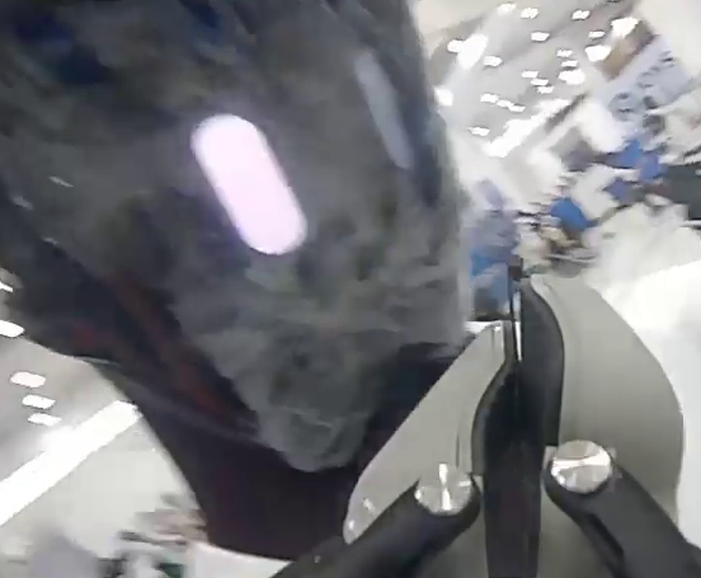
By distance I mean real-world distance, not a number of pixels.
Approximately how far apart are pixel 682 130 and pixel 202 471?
18.081 ft

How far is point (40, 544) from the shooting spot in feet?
14.904

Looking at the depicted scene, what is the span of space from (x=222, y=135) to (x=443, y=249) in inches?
3.03

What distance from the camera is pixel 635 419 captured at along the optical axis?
0.298 feet

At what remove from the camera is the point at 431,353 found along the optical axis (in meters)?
0.206

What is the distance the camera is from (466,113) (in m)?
5.641

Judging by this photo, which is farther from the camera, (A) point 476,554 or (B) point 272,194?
(B) point 272,194

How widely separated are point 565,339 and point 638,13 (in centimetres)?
624.7

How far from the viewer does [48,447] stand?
4.932 metres

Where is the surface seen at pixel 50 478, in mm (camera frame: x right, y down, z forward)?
(-2099, 1369, 4791)

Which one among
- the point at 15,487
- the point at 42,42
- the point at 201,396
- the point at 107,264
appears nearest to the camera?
the point at 42,42

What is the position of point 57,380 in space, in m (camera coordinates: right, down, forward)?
(-2.111, 0.694, 5.023)

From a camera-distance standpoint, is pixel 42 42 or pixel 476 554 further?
pixel 42 42

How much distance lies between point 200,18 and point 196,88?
0.051ft

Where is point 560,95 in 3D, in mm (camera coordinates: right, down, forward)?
(2011, -1817, 5507)

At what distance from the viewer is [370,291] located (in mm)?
184

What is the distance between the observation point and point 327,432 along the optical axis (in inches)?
7.89

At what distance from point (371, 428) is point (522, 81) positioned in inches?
234.06

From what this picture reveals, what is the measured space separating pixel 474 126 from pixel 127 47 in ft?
19.033

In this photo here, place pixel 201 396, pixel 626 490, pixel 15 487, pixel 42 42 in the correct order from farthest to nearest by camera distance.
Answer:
pixel 15 487 → pixel 201 396 → pixel 42 42 → pixel 626 490

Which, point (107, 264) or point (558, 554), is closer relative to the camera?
point (558, 554)

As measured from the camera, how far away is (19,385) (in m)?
4.987

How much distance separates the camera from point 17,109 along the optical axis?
147 millimetres
